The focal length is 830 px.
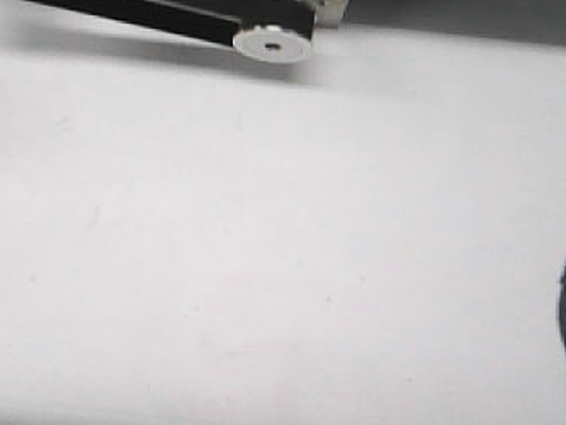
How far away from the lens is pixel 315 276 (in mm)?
295

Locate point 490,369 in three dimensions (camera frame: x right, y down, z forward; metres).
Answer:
(0.070, 0.052, 0.292)

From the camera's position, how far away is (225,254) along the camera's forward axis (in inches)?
11.63

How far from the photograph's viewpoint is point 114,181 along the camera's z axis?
299 mm

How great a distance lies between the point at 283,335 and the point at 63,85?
0.121m

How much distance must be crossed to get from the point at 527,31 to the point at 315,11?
3.41 inches

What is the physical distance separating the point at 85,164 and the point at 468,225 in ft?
0.455

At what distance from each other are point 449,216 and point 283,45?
8.7 cm

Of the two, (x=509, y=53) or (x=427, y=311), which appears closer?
(x=427, y=311)

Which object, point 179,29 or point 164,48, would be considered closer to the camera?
point 179,29

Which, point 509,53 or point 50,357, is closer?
point 50,357

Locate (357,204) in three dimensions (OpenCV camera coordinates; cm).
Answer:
(2.7, -0.3, 30.1)

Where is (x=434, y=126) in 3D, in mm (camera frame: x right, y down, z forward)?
(56, -32, 309)

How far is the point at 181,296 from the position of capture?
292 millimetres

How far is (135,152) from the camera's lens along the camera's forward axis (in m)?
0.301

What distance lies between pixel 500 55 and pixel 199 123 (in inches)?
4.65

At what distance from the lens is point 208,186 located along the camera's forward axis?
0.300m

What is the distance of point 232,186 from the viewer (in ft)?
0.986

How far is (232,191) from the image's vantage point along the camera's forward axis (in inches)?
11.81

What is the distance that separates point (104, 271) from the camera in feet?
0.958

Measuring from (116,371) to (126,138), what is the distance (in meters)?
0.080
